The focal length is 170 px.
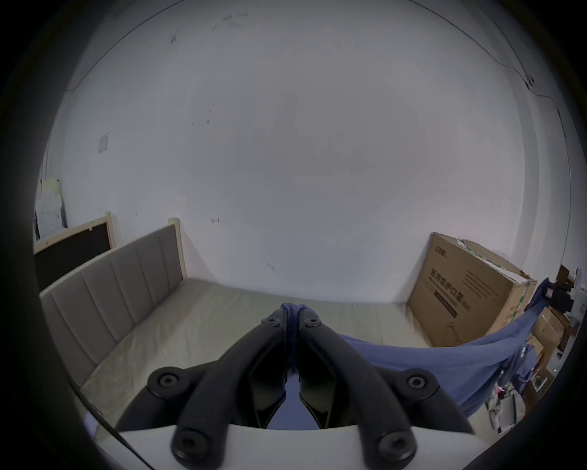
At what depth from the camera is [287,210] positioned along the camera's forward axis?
0.840 meters

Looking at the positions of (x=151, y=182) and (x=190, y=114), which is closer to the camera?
(x=190, y=114)

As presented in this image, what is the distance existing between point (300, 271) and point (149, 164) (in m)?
1.173

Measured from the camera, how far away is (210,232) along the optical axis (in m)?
0.907

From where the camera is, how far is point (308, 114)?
68.7 cm

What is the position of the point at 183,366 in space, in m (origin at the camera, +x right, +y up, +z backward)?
(-0.410, -0.485, -0.433)

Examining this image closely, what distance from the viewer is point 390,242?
0.849 meters

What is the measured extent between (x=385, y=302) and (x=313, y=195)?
803 mm

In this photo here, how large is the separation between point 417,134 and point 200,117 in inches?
45.87

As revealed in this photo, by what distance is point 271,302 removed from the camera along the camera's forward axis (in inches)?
35.42

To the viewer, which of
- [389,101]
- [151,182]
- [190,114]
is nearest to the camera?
[389,101]

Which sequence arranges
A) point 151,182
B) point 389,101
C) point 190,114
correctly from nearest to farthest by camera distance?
point 389,101 → point 190,114 → point 151,182

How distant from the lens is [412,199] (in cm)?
76.6

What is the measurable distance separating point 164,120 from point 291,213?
0.996 metres

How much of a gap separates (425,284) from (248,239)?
3.476ft

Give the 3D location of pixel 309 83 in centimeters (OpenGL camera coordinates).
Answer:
(7.5, 74.5, -62.9)

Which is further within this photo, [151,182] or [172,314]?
[151,182]

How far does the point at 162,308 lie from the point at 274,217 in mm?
772

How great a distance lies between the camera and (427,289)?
77.6cm

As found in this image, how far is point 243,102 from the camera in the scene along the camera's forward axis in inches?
26.80

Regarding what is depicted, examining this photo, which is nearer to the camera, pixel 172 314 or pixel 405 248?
pixel 172 314

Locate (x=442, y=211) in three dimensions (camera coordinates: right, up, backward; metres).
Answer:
(0.867, 0.139, -0.764)

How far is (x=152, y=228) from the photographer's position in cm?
93.3
